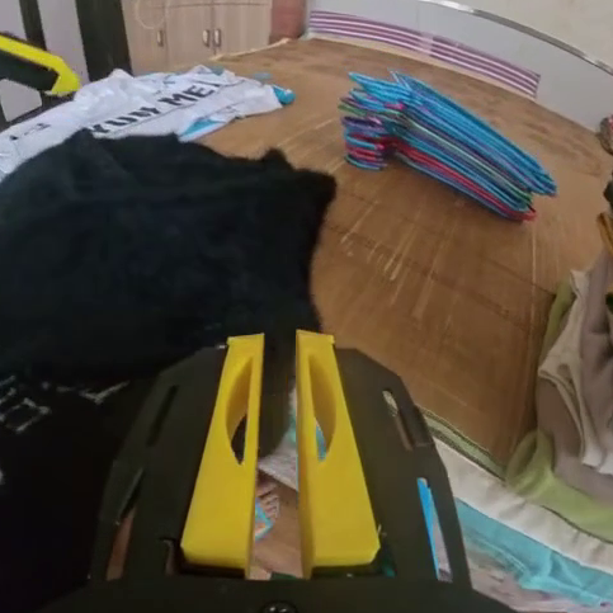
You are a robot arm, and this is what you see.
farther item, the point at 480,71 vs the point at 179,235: The point at 480,71.
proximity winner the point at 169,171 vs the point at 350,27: The point at 169,171.
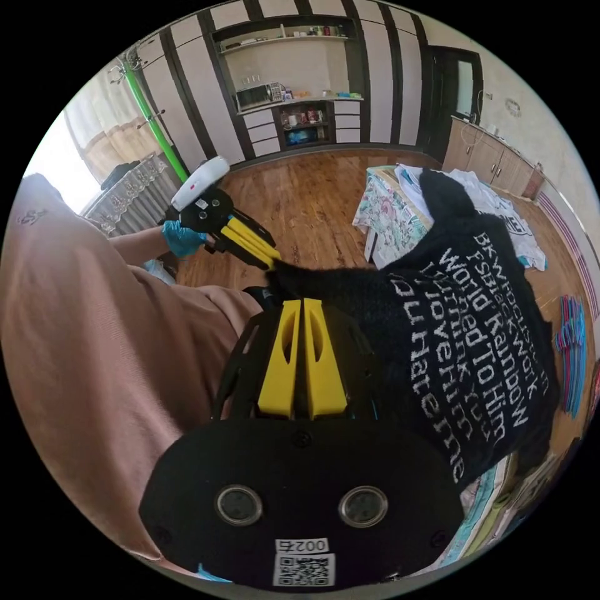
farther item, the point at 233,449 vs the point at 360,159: The point at 360,159.
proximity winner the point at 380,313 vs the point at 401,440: The point at 401,440.
